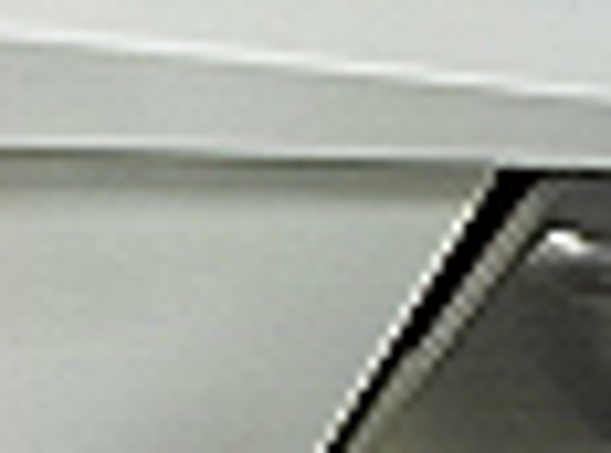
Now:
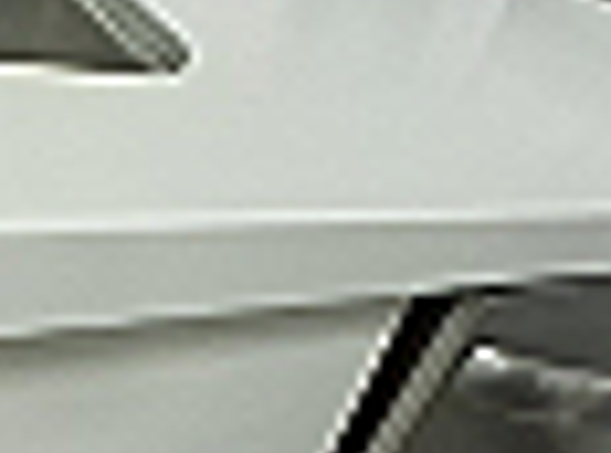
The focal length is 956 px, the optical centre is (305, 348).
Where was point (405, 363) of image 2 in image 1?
[482, 245]
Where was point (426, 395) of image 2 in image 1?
[496, 274]
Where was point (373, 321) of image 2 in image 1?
[457, 198]
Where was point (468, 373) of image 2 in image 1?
[539, 256]
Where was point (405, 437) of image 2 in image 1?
[469, 318]
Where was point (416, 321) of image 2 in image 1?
[497, 204]
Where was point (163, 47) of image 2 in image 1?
out of view
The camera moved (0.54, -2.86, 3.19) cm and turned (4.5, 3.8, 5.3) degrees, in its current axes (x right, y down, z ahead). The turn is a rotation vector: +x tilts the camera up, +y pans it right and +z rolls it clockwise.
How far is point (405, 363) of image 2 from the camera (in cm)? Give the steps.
In image 1: (482, 245)
Lens distortion: small
With the camera's turn undone = (482, 245) rotated by (-4.5, -3.8, -5.3) degrees = (410, 308)
Parallax in y = 308 − 363 = -55 px
Pixels from centre = 308 − 348 = -40 px
Depth = (focal length × move down − pixels from centre × move ahead) ÷ parallax = (956 × (-2.86) − (-40) × 3.19) ÷ (-55) = (-2734.16 − (-127.6)) ÷ (-55) = -2606.56 ÷ (-55) = 47.4 cm
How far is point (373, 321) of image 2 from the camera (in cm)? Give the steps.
In image 1: (457, 198)
Lens distortion: small
With the camera's turn undone = (457, 198) rotated by (-4.5, -3.8, -5.3) degrees = (381, 265)
Parallax in y = 265 − 321 = -56 px
Pixels from centre = 265 − 348 = -83 px
Depth = (focal length × move down − pixels from centre × move ahead) ÷ parallax = (956 × (-2.86) − (-83) × 3.19) ÷ (-56) = (-2734.16 − (-264.77)) ÷ (-56) = -2469.39 ÷ (-56) = 44.1 cm
